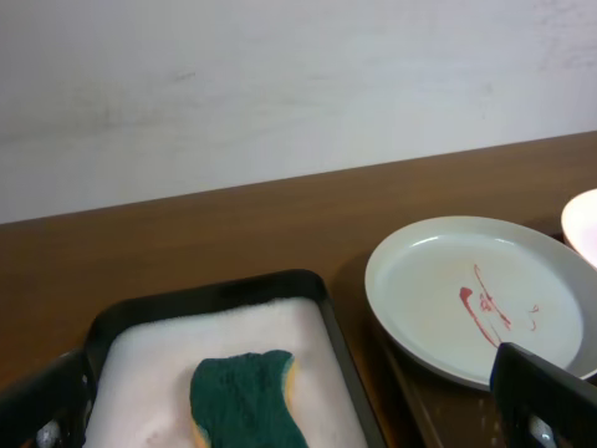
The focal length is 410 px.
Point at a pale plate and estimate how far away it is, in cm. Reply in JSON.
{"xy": [478, 285], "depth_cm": 35.0}
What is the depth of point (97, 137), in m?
0.559
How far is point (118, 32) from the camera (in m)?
0.504
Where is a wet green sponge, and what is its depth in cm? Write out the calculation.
Position in the image: (240, 383)
Edges: (192, 411), (286, 399)
Size in pixels = √((286 - 192)² + (411 - 399)²) = 95 px
Actual size ≈ 6.2 cm
Depth = focal length × actual size / size in pixels = 410 × 6.2 / 95 = 26.8 cm
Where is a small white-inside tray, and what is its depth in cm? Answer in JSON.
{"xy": [141, 410], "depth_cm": 27.0}
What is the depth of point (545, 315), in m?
0.319
